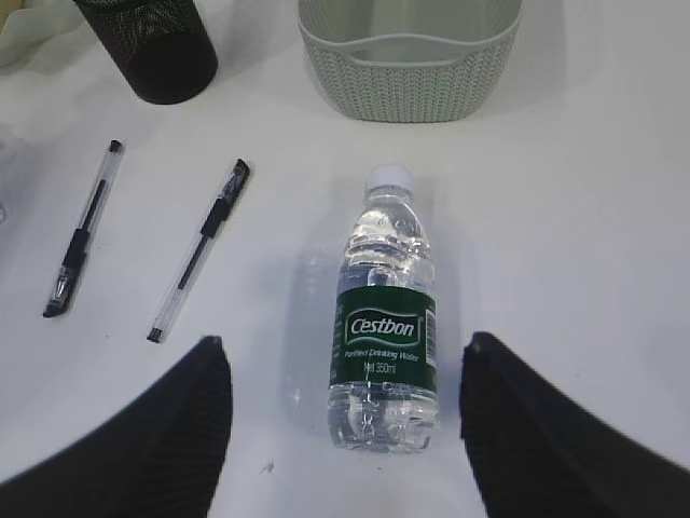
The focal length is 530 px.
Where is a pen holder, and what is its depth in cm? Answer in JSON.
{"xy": [152, 44], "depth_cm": 40.6}
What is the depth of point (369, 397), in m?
0.275
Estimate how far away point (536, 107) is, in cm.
41.0
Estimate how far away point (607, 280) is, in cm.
34.2
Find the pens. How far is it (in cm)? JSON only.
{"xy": [81, 231], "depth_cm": 39.8}
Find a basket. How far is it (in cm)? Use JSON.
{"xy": [410, 65], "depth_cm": 34.3}
